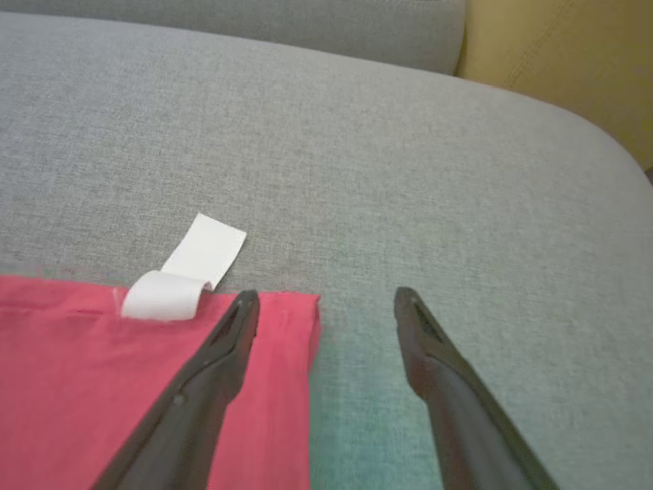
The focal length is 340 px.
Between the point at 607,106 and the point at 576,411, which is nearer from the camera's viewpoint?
the point at 576,411

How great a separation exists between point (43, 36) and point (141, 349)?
0.233 m

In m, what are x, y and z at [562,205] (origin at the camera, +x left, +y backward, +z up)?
(-0.159, -0.228, 0.026)

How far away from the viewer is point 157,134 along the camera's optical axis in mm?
192

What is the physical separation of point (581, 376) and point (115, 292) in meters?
0.231

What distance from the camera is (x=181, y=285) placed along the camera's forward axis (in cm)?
13.8

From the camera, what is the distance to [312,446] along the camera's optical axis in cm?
13.2

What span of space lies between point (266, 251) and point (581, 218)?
0.694 feet

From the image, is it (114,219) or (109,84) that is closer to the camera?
(114,219)

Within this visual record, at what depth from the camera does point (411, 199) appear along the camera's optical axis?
20.2 cm

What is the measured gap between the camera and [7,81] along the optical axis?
0.195 meters

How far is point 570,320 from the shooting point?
0.606 ft

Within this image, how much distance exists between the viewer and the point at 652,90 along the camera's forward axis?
0.359 metres

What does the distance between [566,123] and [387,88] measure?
0.157 metres

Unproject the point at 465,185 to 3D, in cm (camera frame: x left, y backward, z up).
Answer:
(-8.8, -21.7, 3.7)

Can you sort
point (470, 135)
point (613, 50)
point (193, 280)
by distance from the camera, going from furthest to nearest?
point (613, 50) → point (470, 135) → point (193, 280)

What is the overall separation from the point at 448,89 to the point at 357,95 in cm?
8.0

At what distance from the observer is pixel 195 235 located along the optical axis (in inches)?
6.47

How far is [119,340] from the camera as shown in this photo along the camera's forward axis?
12.7 cm

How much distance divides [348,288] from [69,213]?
140 mm

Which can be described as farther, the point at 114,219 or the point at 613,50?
the point at 613,50

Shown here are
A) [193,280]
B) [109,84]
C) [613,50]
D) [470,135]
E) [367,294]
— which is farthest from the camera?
[613,50]

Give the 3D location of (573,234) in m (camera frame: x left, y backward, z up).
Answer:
(-0.160, -0.217, 0.007)
